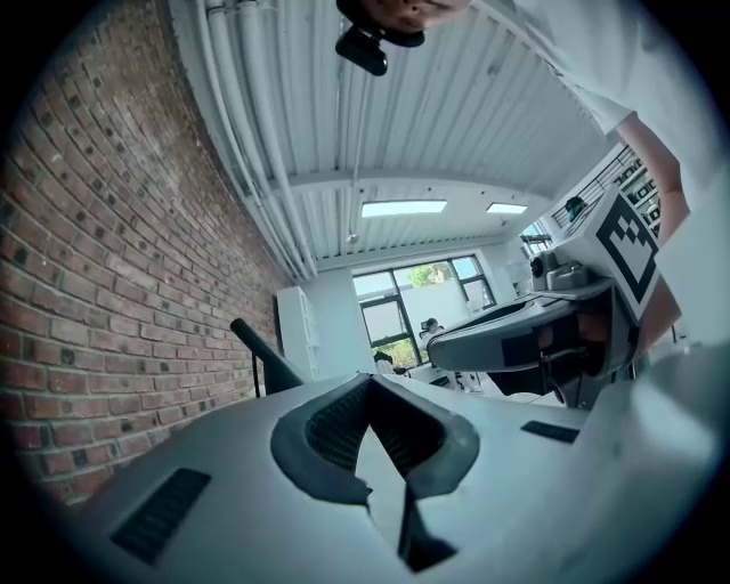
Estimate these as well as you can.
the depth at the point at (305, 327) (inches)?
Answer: 69.3 in.
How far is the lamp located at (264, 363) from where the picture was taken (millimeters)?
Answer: Estimated at 382 mm.
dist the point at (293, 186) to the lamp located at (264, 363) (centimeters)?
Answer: Roughly 174.3 cm.
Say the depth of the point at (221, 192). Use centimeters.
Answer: Its depth is about 91.6 cm.
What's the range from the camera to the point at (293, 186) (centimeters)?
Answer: It's 150.9 cm away.
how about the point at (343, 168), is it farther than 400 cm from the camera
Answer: no
